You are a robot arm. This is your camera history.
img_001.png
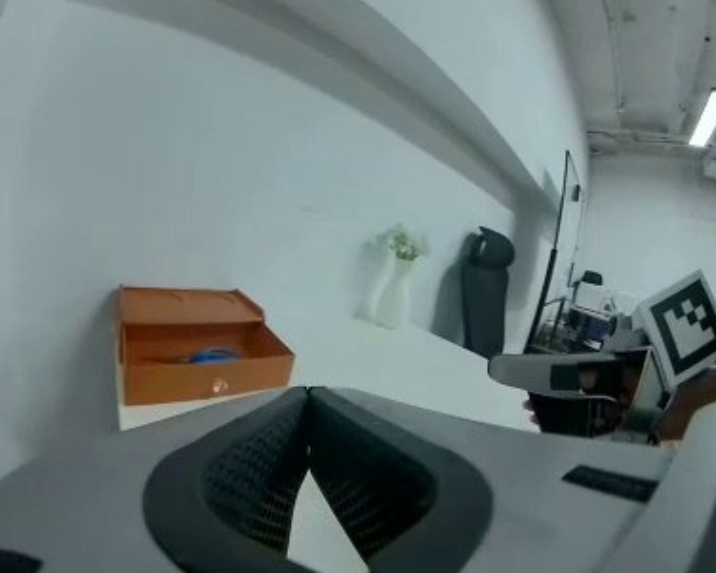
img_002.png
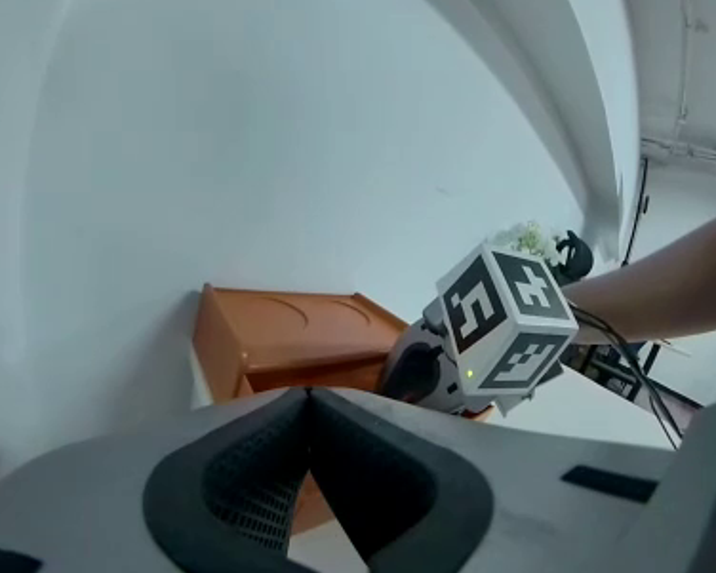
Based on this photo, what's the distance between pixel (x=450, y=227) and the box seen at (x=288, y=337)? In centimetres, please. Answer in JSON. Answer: {"answer_cm": 45.9}
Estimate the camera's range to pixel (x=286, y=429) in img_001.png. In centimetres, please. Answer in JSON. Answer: {"answer_cm": 9.6}
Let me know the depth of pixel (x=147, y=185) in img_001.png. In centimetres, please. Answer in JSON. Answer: {"answer_cm": 44.9}
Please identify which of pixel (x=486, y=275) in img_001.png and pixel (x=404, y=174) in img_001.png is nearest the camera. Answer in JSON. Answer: {"answer": "pixel (x=404, y=174) in img_001.png"}
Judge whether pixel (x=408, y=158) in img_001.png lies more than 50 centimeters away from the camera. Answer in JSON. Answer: {"answer": true}
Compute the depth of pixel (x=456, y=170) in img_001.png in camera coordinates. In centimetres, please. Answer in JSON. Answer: {"answer_cm": 125.7}
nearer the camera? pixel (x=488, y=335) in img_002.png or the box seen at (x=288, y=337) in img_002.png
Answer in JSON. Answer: {"answer": "pixel (x=488, y=335) in img_002.png"}
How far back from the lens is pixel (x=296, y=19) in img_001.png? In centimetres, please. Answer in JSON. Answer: {"answer_cm": 54.2}
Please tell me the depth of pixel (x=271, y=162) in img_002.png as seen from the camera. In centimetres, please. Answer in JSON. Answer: {"answer_cm": 32.1}
